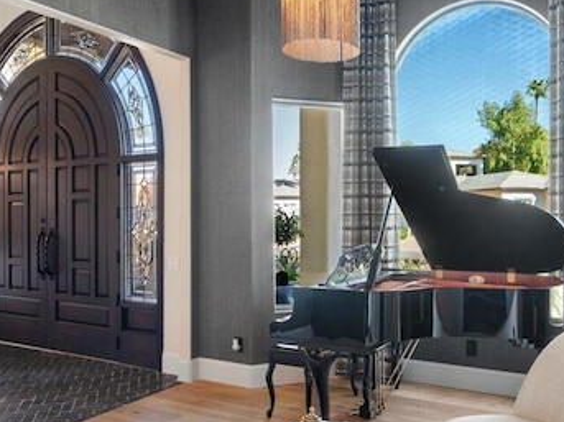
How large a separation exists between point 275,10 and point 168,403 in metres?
3.32

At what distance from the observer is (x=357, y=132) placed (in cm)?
480

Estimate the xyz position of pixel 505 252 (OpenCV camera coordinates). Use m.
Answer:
(1.45, 0.27, 3.59)

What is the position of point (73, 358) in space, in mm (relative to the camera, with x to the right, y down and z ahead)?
(-2074, 1481, 5719)

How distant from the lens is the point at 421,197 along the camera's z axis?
3548 mm

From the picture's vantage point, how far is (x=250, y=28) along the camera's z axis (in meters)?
4.77

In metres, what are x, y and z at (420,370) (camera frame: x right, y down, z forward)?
(1.17, 1.34, 4.67)

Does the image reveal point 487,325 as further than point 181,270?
No

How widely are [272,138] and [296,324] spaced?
178cm

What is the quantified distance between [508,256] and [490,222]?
11.1 inches

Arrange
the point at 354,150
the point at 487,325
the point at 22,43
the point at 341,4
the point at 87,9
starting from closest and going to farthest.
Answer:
the point at 341,4 < the point at 487,325 < the point at 87,9 < the point at 354,150 < the point at 22,43

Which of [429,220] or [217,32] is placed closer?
[429,220]

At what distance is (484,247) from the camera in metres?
3.63

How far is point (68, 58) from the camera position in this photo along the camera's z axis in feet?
19.3

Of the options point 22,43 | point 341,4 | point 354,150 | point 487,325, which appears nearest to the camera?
point 341,4

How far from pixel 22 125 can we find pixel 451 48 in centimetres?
457

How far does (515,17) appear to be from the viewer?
4460 millimetres

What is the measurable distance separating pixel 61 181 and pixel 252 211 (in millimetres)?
2439

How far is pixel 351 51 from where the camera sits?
2.49 meters

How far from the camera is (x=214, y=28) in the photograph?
16.3ft

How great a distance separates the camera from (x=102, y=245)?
18.7 ft

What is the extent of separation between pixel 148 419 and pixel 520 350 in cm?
282
